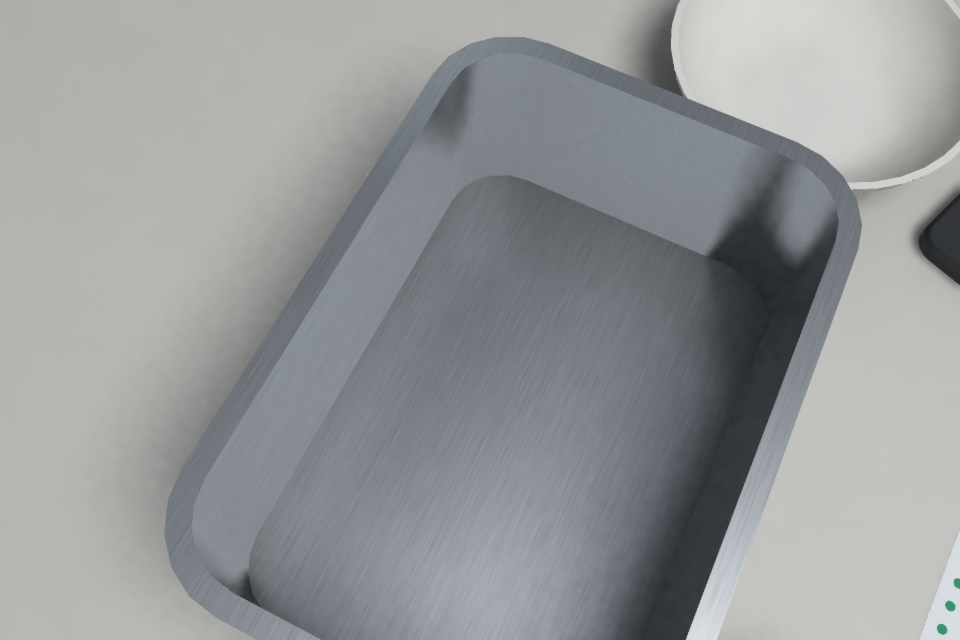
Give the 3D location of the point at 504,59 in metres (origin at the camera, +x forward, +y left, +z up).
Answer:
(0.323, -0.008, 0.089)

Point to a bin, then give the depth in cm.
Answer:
[525, 371], 35.3 cm

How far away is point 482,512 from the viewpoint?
33.1 cm

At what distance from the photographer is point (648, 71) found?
1.366 ft

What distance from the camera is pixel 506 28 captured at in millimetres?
424

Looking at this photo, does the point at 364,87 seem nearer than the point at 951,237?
No

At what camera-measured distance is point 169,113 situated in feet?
1.31

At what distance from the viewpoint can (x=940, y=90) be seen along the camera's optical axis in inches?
15.50

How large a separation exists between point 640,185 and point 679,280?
4.3 centimetres

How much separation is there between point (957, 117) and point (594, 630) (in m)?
0.25

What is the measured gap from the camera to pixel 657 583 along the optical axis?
32.3 centimetres

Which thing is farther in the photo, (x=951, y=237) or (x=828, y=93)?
(x=828, y=93)

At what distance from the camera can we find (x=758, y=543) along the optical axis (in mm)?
332

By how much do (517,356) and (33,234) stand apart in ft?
0.65

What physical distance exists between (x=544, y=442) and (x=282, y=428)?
3.79 inches

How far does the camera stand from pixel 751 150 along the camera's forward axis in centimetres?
31.0

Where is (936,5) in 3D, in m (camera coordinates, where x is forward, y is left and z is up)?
(0.397, -0.193, 0.133)
